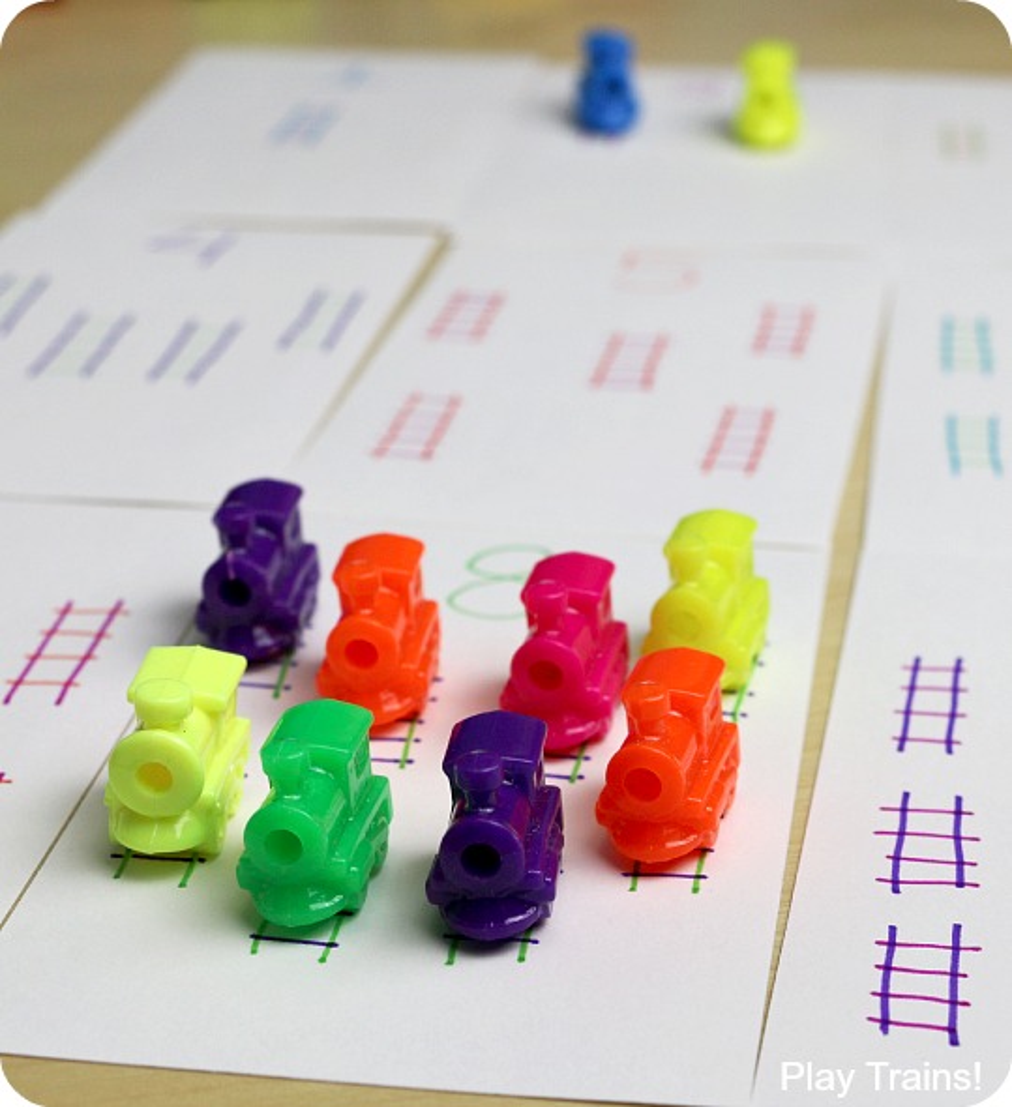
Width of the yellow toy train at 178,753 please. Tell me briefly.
That'd be about 2.1 centimetres.
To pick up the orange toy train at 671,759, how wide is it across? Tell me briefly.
Best guess: 2.0 centimetres.
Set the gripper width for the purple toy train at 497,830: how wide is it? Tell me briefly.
Looks like 1.8 centimetres.
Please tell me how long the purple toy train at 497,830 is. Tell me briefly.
My estimate is 3.6 centimetres.
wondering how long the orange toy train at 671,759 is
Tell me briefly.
It comes to about 3.5 centimetres.
